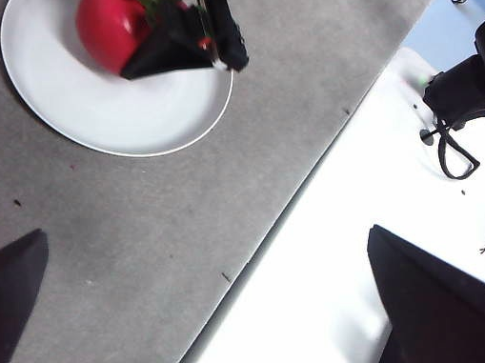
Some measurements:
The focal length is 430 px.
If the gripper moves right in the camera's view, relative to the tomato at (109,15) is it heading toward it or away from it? away from it
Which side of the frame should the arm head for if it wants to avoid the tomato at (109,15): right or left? right
